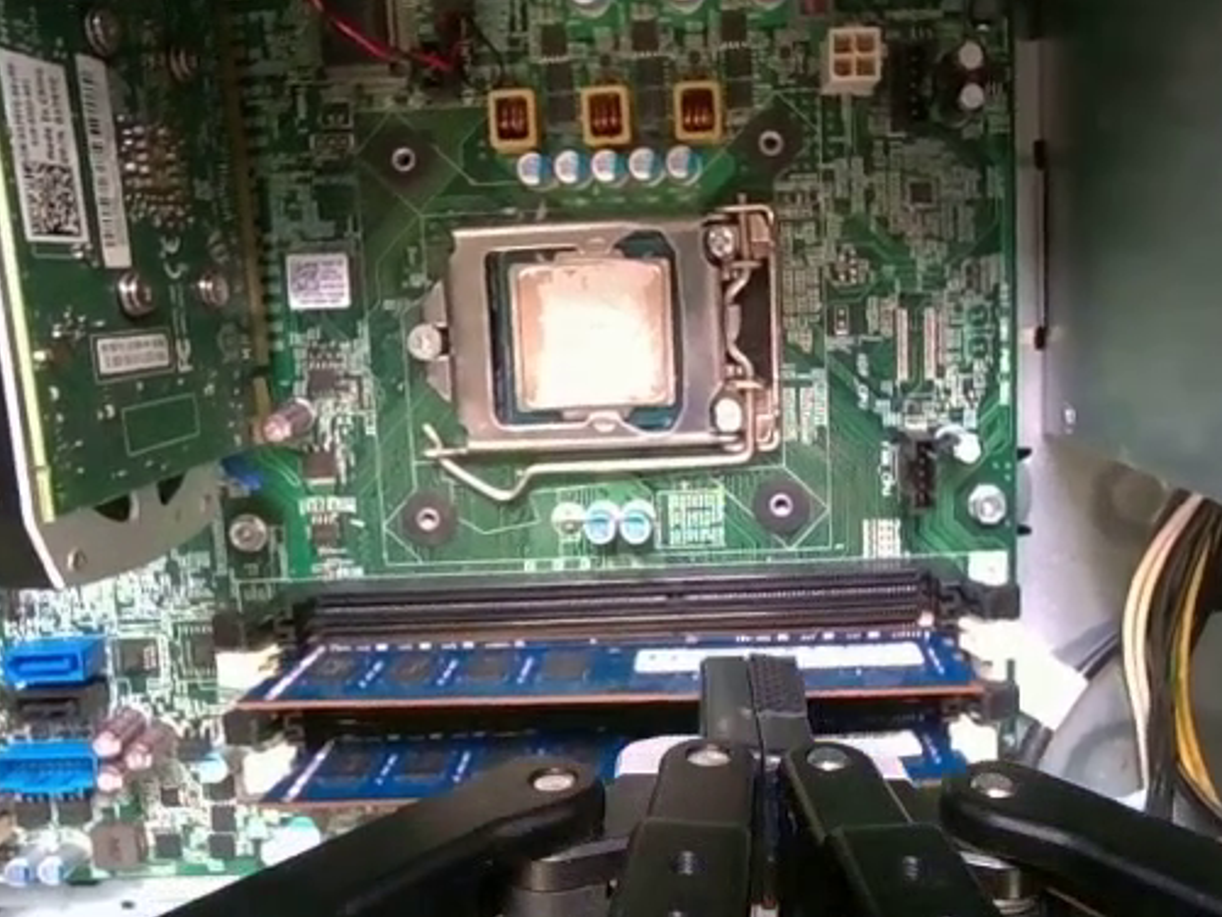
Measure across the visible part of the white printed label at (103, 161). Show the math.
Actual span ≈ 3.2 cm
Edge pixels: (90, 58), (117, 266)
Apparent span = sqrt((117 - 90)^2 + (266 - 58)^2) = 210 px
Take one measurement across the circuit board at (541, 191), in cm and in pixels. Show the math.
Actual span ≈ 15.3 cm
Edge pixels: (265, 193), (1009, 189)
Apparent span = sqrt((1009 - 265)^2 + (193 - 189)^2) = 744 px
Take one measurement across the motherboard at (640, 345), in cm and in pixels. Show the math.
Actual span ≈ 17.4 cm
Edge pixels: (30, 345), (1013, 345)
Apparent span = 1013 - 30 = 983 px
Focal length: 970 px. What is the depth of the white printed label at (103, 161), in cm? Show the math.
Distance from the camera = focal length * actual span / apparent span = 970 * 3.2 / 210 = 14.8 cm
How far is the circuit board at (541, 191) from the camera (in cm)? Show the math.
Distance from the camera = focal length * actual span / apparent span = 970 * 15.3 / 744 = 19.9 cm
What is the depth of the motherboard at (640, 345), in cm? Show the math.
Distance from the camera = focal length * actual span / apparent span = 970 * 17.4 / 983 = 17.2 cm
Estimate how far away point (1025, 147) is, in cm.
20.3
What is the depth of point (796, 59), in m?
0.19
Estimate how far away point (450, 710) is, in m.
0.19
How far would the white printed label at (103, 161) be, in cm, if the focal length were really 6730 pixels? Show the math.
Distance from the camera = focal length * actual span / apparent span = 6730 * 3.2 / 210 = 102.6 cm
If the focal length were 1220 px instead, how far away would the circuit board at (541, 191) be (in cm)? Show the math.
Distance from the camera = focal length * actual span / apparent span = 1220 * 15.3 / 744 = 25.1 cm
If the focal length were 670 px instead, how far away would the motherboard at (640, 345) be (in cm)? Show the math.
Distance from the camera = focal length * actual span / apparent span = 670 * 17.4 / 983 = 11.9 cm
